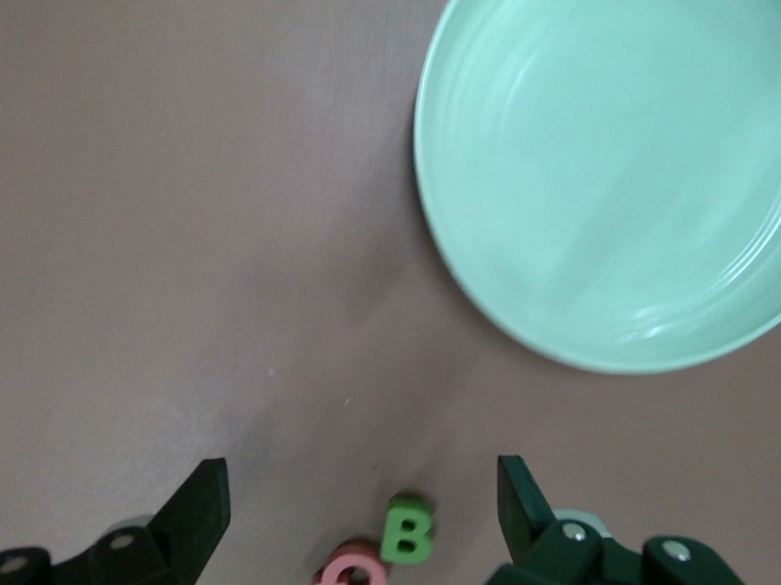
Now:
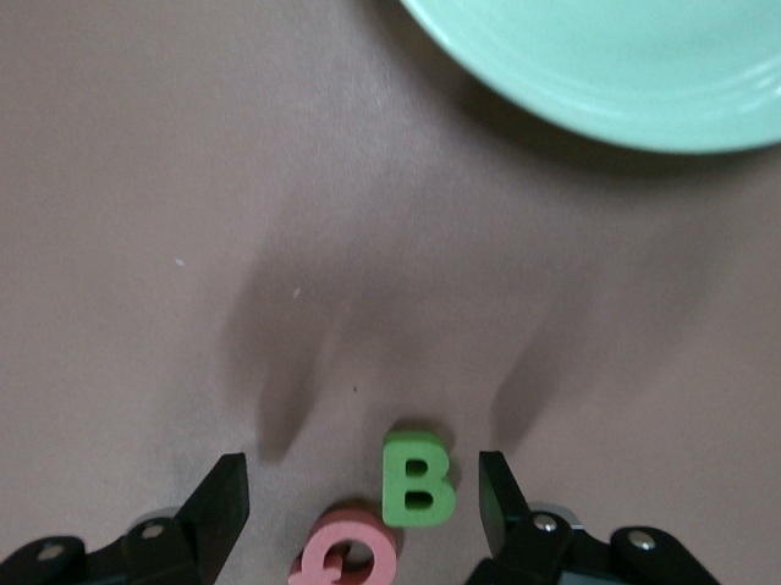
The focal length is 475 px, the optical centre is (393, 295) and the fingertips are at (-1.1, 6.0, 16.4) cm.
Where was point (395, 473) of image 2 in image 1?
[394, 527]
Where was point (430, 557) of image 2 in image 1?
[407, 583]
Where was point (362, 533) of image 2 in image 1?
[366, 562]
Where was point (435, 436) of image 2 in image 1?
[424, 506]
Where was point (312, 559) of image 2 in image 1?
[329, 576]
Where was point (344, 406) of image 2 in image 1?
[364, 476]
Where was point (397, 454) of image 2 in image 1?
[397, 515]
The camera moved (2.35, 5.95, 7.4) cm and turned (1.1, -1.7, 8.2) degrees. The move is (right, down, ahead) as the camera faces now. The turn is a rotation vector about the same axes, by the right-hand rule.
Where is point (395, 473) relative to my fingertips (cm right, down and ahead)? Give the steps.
Match in image 1: (394, 527)
Lens distortion: small
Without the rotation = (394, 527) rotated by (-1.1, 1.7, -8.2) degrees = (442, 535)
Disparity in y = 535 - 473 = 62 px
Pixels from centre = 535 - 295 = 240 px
Depth = (focal length * move down - pixels from centre * move ahead) / disparity = (475 * 5.95 - 240 * 7.4) / 62 = (2826.25 - 1776) / 62 = 1050.25 / 62 = 16.9 cm
Right of the camera = (x - centre x) * depth / focal length = (395 - 393) * 16.9 / 475 = 0.1 cm
Down from the camera = (y - centre y) * depth / focal length = (473 - 295) * 16.9 / 475 = 6.3 cm
From the fingertips = (right, down, depth) - fingertips = (0.1, 6.3, 16.9) - (-1.1, 6.0, 16.4) = (1.2, 0.3, 0.5) cm
Is that point where the fingertips would close? yes
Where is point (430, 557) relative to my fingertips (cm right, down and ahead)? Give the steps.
Match in image 1: (407, 583)
Lens distortion: small
Without the rotation = (407, 583) rotated by (-1.1, 1.7, -8.2) degrees = (464, 590)
Disparity in x = 464 - 430 = 34 px
Pixels from centre = 464 - 393 = 71 px
Depth = (focal length * move right - pixels from centre * move ahead) / disparity = (475 * 2.35 - 71 * 7.4) / 34 = (1116.25 - 525.4) / 34 = 590.85 / 34 = 17.4 cm
Right of the camera: about 1.4 cm
Down from the camera: about 9.7 cm
From the fingertips = (right, down, depth) - fingertips = (1.4, 9.7, 17.4) - (-1.1, 6.0, 16.4) = (2.5, 3.7, 1.0) cm
Is that point where the fingertips would close? no
